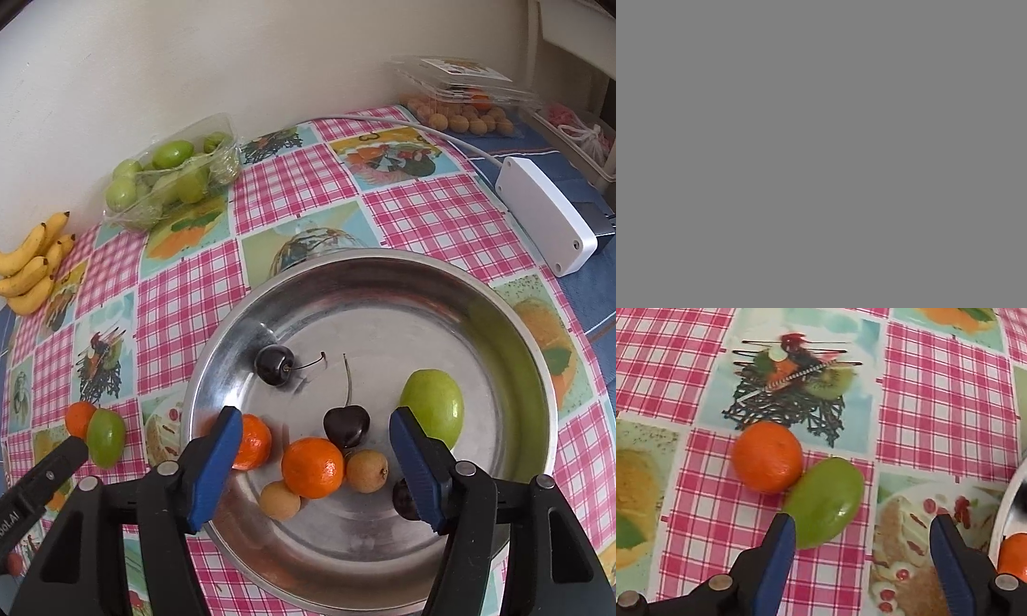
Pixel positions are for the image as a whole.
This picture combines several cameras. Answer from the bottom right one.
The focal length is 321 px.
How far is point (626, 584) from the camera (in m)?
0.140
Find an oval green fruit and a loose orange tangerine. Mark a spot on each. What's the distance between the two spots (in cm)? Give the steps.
Oval green fruit: pixel (825, 510), depth ≈ 16.0 cm
Loose orange tangerine: pixel (768, 457), depth ≈ 16.1 cm
Difference in the image plane ≈ 4.0 cm
Depth difference = 16.1 - 16.0 = 0.1 cm
Straight-line distance = sqrt(difference in the image plane^2 + depth difference^2) = sqrt(4.0^2 + 0.1^2) = 4.0 cm
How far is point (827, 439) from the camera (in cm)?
20.7
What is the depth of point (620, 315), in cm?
20.0
